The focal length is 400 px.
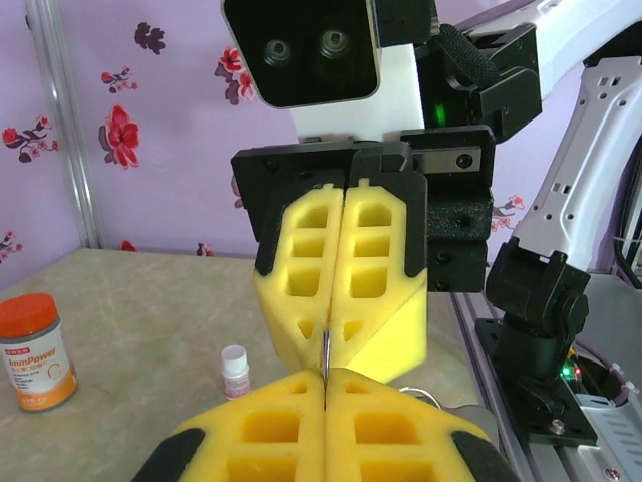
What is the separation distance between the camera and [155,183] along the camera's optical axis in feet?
2.591

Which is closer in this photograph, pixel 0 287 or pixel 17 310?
pixel 17 310

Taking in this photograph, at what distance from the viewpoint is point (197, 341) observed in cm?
50.6

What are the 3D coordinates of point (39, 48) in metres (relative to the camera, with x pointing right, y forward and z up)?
(-0.502, 0.696, 0.342)

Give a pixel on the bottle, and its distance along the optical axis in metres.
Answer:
(35, 352), 0.369 metres

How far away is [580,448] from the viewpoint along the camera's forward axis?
0.354m

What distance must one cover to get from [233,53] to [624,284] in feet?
2.560

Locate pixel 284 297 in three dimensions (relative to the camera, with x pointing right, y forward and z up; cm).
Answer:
(-1.0, 11.1, -1.6)

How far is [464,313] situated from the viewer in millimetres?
568

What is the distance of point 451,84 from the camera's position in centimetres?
21.7

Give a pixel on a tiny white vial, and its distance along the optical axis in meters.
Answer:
(234,371), 0.397 meters

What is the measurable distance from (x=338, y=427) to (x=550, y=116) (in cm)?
72.7

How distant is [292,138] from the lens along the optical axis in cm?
72.1

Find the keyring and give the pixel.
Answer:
(327, 352)

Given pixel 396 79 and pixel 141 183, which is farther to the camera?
pixel 141 183

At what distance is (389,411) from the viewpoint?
0.071 metres

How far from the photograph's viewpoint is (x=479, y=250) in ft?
0.518

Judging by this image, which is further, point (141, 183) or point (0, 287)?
point (141, 183)

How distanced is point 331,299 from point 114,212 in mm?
842

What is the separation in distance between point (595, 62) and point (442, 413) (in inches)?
17.01
